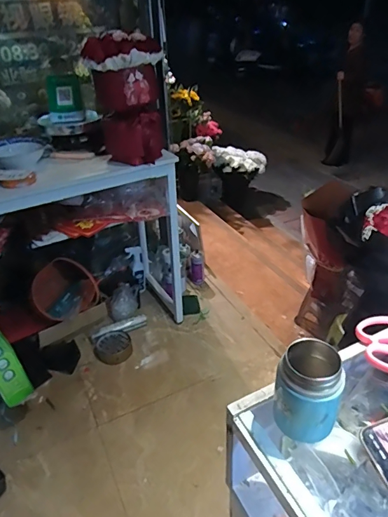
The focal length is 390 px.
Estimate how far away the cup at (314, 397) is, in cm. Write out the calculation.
Endpoints: (309, 338), (309, 443)
Real size ≈ 11.8 cm
Size in pixels = 443 − 338 = 105 px
Depth = focal length × real size ÷ size in pixels = 390 × 11.8 ÷ 105 = 43.8 cm
